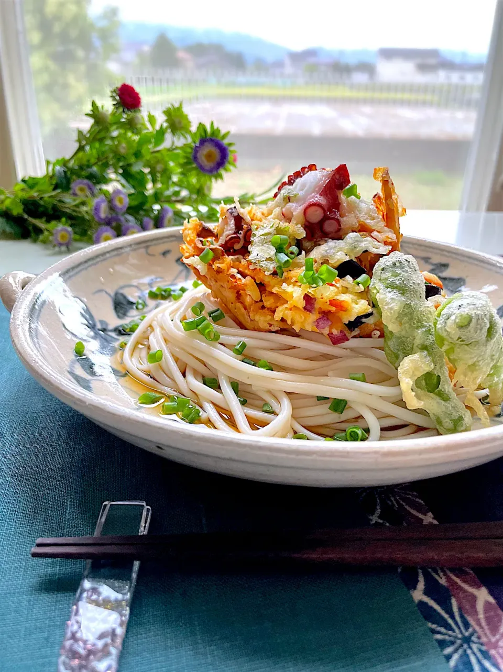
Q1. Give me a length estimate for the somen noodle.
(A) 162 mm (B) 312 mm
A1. (A)

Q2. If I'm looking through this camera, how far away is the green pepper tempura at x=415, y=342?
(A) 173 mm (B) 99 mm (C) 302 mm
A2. (C)

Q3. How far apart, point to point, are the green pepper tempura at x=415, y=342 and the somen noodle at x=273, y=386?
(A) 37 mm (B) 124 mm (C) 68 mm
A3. (C)

